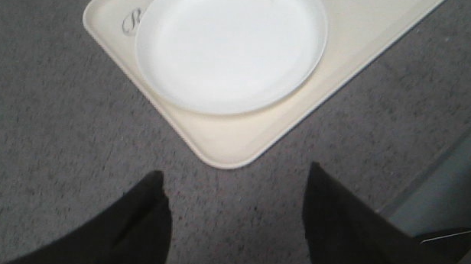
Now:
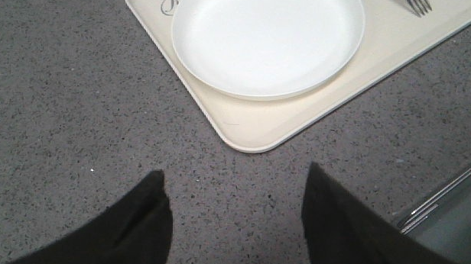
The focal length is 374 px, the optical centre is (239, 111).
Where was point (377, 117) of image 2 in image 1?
[350, 117]
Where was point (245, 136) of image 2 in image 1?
[224, 151]
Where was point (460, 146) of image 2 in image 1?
[432, 137]
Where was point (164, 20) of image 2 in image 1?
[127, 41]
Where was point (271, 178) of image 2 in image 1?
[255, 192]
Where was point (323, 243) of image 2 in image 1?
on the gripper
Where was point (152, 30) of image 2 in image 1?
[118, 51]
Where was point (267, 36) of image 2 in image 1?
[235, 45]
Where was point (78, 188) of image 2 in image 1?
[64, 226]
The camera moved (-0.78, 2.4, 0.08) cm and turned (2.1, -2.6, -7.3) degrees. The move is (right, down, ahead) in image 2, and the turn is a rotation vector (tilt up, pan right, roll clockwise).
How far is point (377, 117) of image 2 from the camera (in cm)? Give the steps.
In image 1: (350, 117)
Lens distortion: small
With the camera's turn undone = (350, 117) rotated by (-2.1, 2.6, 7.3) degrees = (366, 146)
Shift in y = 146 - 117 = 29 px
Pixels from centre = 146 - 111 = 35 px
Depth = (focal length * move down - pixels from centre * move ahead) / shift = (374 * 2.4 - 35 * 0.08) / 29 = (897.6 - 2.8) / 29 = 894.8 / 29 = 30.9 cm
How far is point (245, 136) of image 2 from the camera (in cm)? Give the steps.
In image 1: (224, 151)
Lens distortion: small
With the camera's turn undone = (224, 151) rotated by (-2.1, 2.6, 7.3) degrees = (235, 164)
Shift in y = 164 - 136 = 28 px
Pixels from centre = 164 - 111 = 53 px
Depth = (focal length * move down - pixels from centre * move ahead) / shift = (374 * 2.4 - 53 * 0.08) / 28 = (897.6 - 4.24) / 28 = 893.36 / 28 = 31.9 cm
